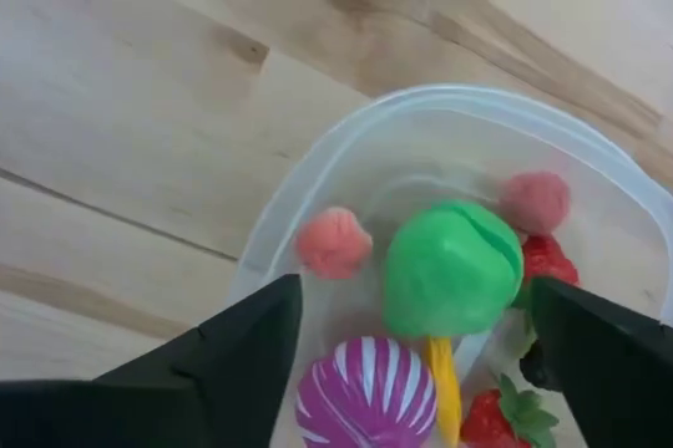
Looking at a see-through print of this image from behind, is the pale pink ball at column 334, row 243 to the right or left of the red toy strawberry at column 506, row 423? right
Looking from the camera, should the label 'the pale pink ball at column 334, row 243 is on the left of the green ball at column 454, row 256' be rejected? no
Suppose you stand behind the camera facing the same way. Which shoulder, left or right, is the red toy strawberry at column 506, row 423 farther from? left
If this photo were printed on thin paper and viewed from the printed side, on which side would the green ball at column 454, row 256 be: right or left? right
